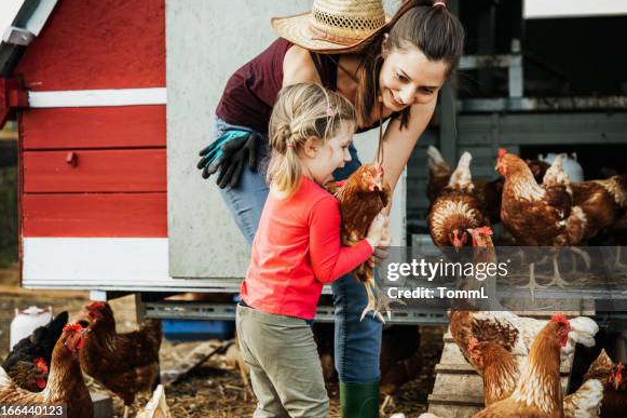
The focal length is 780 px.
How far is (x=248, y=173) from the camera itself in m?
2.68

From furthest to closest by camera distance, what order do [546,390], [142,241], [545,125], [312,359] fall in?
[545,125], [142,241], [546,390], [312,359]

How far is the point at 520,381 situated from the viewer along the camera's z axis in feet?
9.62

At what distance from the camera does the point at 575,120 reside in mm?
6508

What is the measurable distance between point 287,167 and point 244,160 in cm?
39

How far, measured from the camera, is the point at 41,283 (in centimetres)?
441

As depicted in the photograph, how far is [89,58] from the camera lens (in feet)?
14.1

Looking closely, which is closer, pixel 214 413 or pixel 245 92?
pixel 245 92

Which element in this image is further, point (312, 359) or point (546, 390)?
point (546, 390)

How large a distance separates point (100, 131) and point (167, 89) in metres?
0.58

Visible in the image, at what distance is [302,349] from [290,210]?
16.9 inches

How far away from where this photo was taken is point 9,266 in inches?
383

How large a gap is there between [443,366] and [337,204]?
1.56 meters

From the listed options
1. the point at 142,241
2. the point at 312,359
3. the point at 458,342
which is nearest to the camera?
the point at 312,359

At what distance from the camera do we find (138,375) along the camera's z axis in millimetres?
4311

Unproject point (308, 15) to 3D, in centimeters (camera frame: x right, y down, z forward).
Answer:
(-2, -72, 293)

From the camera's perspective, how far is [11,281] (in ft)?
29.1

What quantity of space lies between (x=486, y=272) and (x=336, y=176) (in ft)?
4.93

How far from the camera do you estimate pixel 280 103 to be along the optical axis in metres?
2.42

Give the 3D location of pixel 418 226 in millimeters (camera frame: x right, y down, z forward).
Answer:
(764, 126, 5702)

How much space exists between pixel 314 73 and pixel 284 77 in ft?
0.35

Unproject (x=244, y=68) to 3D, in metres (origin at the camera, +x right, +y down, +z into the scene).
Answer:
(-0.25, -0.51, 2.81)

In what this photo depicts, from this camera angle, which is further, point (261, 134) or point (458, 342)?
point (458, 342)
